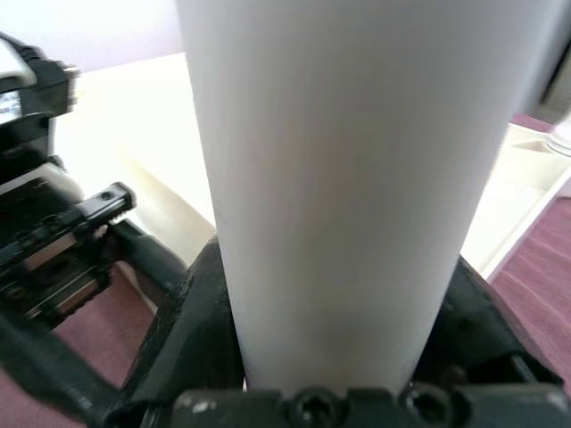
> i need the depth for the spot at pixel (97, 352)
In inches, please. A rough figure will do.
8 inches
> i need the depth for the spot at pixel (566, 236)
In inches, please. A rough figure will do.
11 inches
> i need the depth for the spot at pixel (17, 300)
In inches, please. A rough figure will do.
5 inches
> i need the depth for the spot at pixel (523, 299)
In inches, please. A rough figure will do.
10 inches
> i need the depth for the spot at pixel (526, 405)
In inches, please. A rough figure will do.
2 inches
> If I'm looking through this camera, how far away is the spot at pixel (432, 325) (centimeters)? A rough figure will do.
6 centimeters
